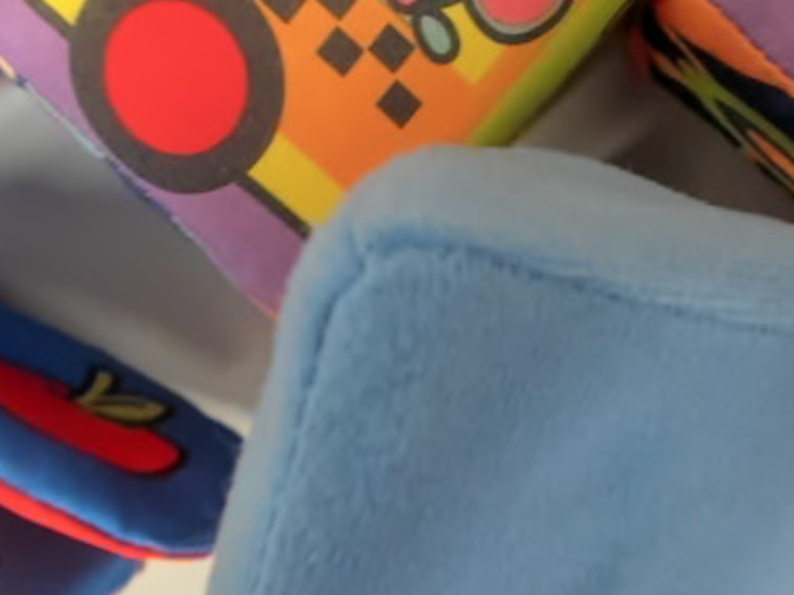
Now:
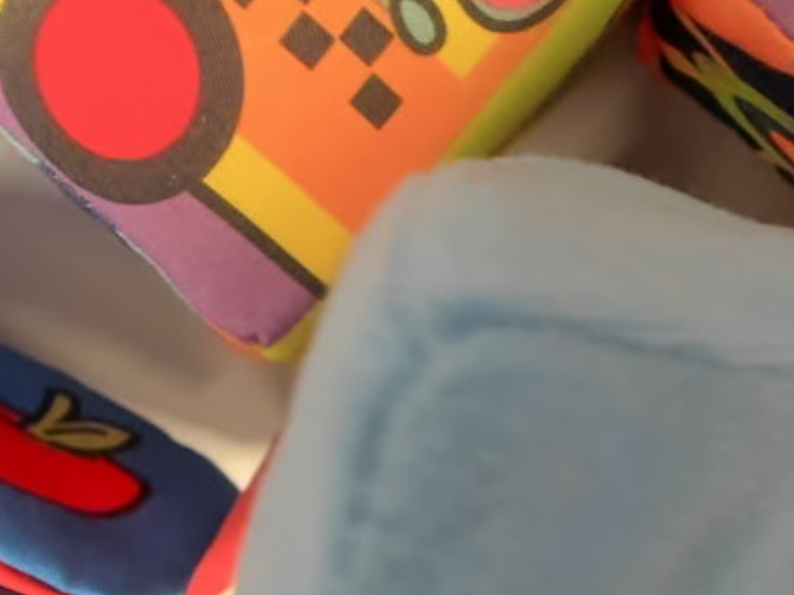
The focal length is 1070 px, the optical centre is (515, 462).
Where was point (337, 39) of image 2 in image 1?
[366, 50]
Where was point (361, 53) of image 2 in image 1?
[386, 62]
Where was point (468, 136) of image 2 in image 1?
[479, 134]
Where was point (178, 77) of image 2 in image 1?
[228, 82]
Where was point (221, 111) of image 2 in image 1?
[264, 112]
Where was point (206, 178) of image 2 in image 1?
[251, 171]
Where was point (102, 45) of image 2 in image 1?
[162, 55]
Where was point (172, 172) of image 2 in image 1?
[221, 166]
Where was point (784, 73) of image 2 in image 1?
[754, 79]
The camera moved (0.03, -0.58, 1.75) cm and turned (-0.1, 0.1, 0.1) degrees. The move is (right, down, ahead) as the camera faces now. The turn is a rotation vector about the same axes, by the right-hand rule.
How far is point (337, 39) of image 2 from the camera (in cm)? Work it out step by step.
Match in image 1: (366, 50)
Lens distortion: small
Corrected for the turn = (366, 50) rotated by (0.1, -0.1, -0.1) degrees = (363, 48)
Parallax in x = 363 - 337 = 26 px
Pixels from centre = 363 - 515 = -152 px
Depth = (focal length · move right - pixels from centre · move ahead) / parallax = (1070 · 0.03 - (-152) · 1.75) / 26 = (32.1 - (-266)) / 26 = 298.1 / 26 = 11.5 cm
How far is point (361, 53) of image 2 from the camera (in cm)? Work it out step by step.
Match in image 1: (386, 62)
Lens distortion: small
Corrected for the turn = (386, 62) rotated by (0.1, -0.1, -0.1) degrees = (383, 60)
Parallax in x = 383 - 361 = 22 px
Pixels from centre = 383 - 515 = -132 px
Depth = (focal length · move right - pixels from centre · move ahead) / parallax = (1070 · 0.03 - (-132) · 1.75) / 22 = (32.1 - (-231)) / 22 = 263.1 / 22 = 12.0 cm
